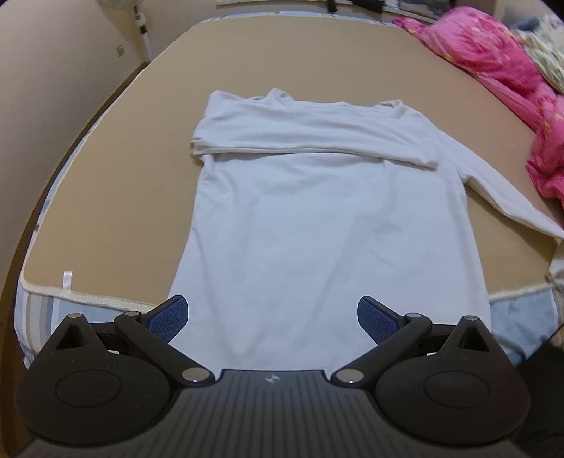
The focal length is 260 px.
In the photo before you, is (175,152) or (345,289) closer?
(345,289)

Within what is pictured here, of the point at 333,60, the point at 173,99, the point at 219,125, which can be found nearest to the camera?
the point at 219,125

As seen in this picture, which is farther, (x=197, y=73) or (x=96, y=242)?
(x=197, y=73)

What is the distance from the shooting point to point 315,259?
12.77 inches

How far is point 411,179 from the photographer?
1.256 ft

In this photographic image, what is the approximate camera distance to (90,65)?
114.2cm

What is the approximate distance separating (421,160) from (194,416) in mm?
473

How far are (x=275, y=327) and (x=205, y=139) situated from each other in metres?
0.318

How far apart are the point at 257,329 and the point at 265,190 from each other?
0.191 meters

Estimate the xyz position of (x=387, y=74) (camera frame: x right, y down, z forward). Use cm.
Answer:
(35.0, -51.2, 63.3)

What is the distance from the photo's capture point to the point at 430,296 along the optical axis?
0.972 feet

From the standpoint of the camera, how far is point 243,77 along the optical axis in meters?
0.608

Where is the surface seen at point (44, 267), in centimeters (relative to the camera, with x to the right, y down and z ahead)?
(-39.6, 4.3, 33.6)

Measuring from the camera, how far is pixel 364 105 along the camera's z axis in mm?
524

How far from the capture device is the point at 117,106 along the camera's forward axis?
59.0 centimetres

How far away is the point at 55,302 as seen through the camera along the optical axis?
1.006ft

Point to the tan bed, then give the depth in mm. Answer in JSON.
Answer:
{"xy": [317, 56], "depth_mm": 687}

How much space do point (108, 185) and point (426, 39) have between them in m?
1.482
